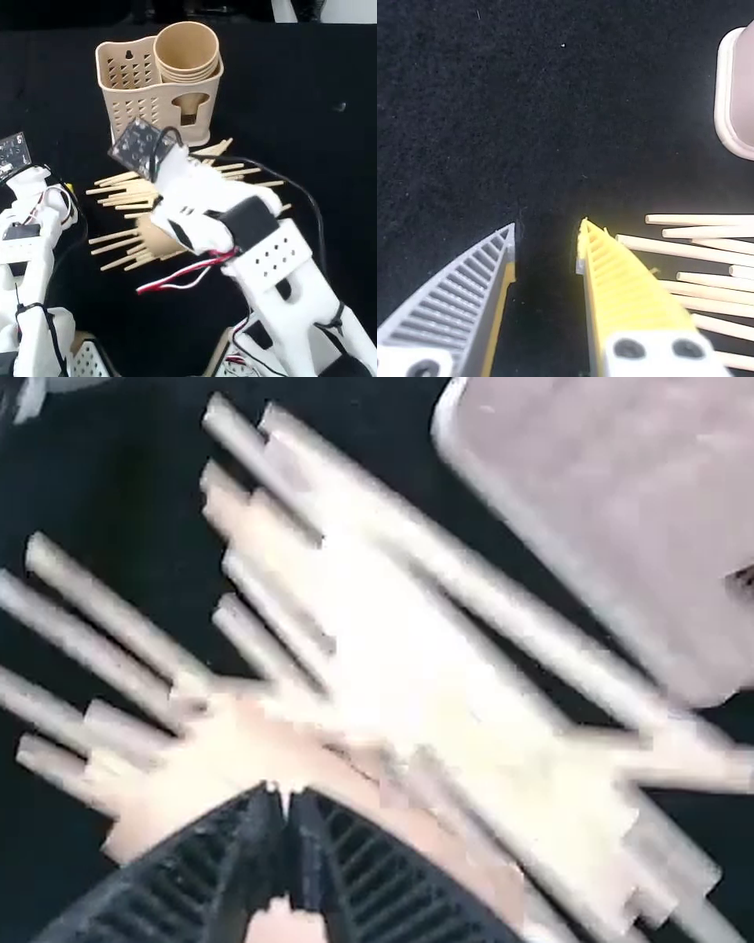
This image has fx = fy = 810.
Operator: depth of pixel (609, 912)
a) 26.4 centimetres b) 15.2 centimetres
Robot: a
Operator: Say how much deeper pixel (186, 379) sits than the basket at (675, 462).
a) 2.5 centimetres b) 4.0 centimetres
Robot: b
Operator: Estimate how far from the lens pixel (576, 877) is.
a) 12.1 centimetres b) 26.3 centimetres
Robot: b
